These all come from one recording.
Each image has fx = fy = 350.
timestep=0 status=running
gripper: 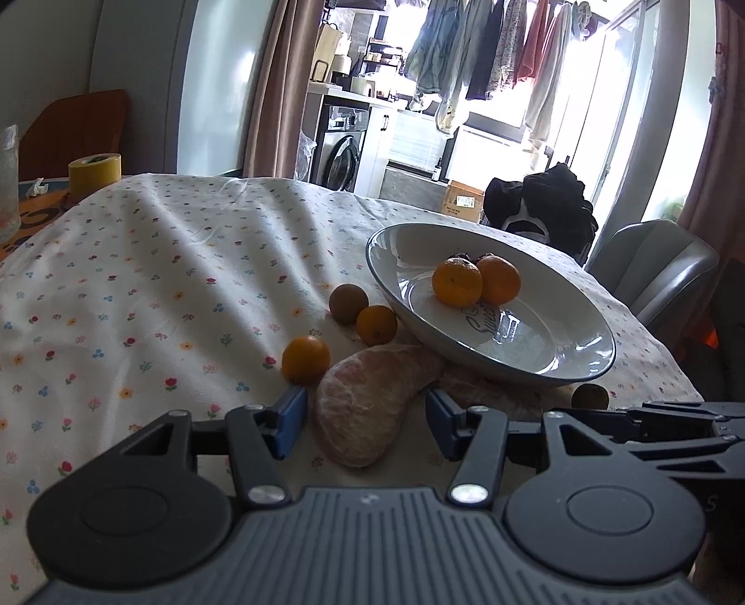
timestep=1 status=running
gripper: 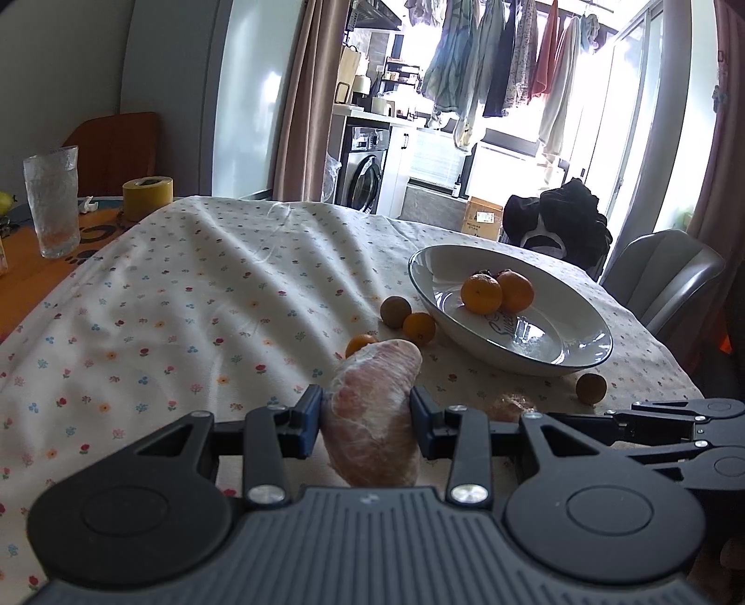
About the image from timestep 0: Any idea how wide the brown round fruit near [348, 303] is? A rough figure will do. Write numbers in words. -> Two centimetres.
